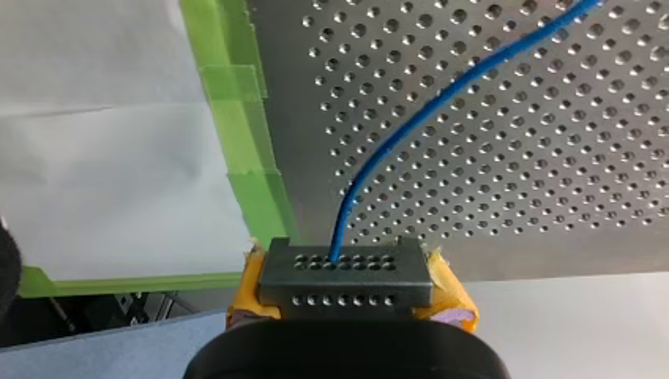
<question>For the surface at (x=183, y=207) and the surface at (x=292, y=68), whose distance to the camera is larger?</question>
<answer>the surface at (x=183, y=207)</answer>
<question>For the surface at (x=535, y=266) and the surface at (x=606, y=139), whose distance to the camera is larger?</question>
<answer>the surface at (x=535, y=266)</answer>
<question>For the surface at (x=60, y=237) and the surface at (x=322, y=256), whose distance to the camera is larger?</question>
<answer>the surface at (x=60, y=237)</answer>
